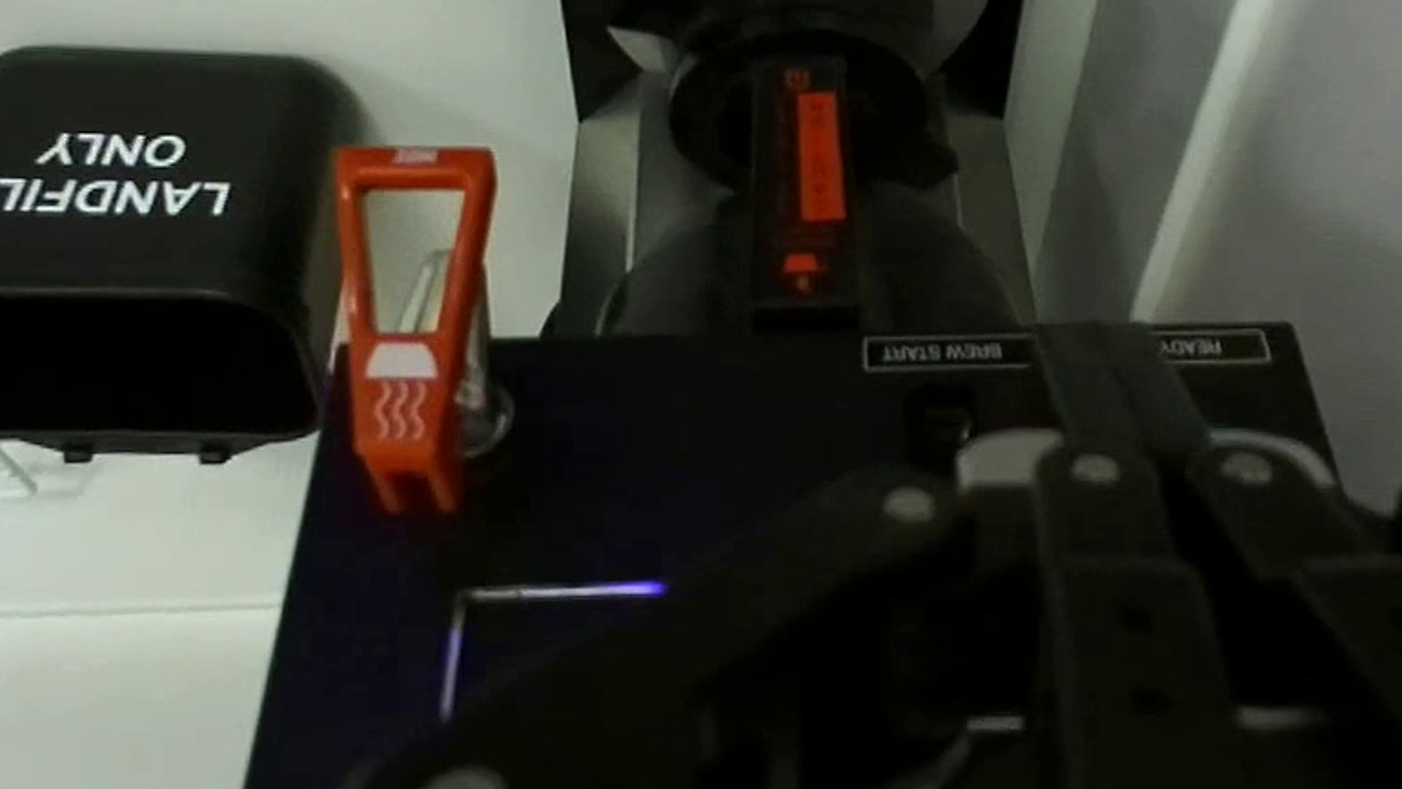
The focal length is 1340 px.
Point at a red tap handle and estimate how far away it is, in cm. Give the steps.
Pixel: (410, 368)
Endpoints: (415, 148), (415, 507)
Apparent size = 507 − 148 = 359 px
True size ≈ 6.6 cm
Depth = focal length × true size ÷ apparent size = 1340 × 6.6 ÷ 359 = 24.6 cm
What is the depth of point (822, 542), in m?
0.115
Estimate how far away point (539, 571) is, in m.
0.263
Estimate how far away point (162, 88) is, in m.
0.651
